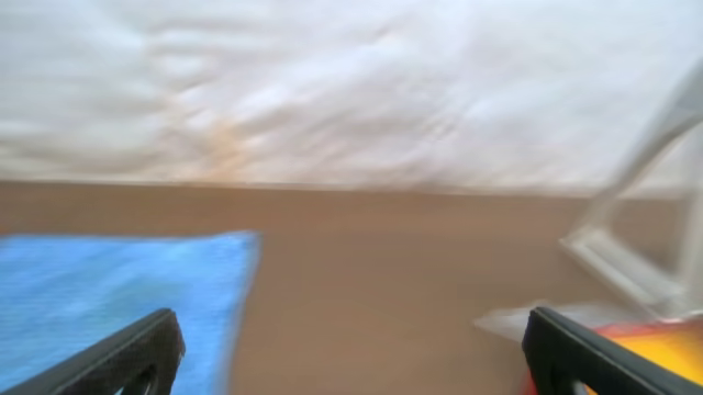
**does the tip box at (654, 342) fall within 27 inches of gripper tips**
yes

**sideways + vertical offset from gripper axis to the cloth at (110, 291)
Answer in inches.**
left 9.7 / down 6.6

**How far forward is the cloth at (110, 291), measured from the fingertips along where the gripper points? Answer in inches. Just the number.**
7.5

